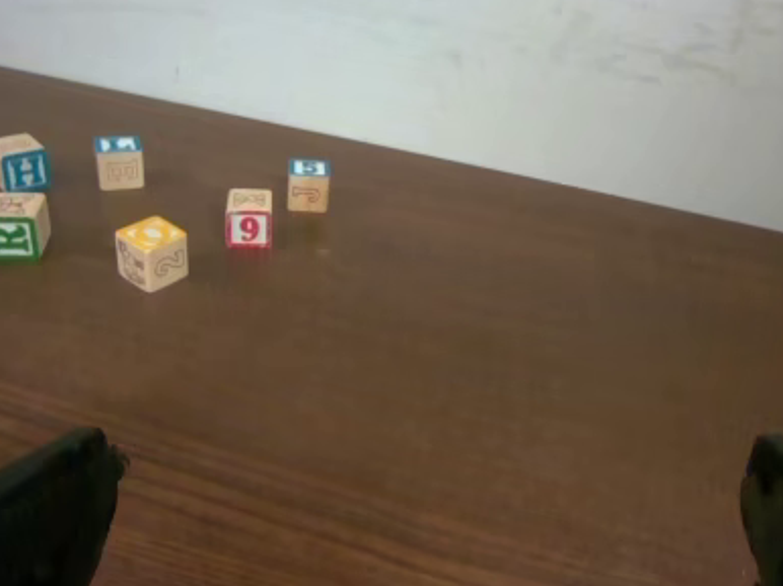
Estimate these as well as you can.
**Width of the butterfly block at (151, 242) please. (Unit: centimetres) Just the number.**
3.9

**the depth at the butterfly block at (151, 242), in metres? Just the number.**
0.384

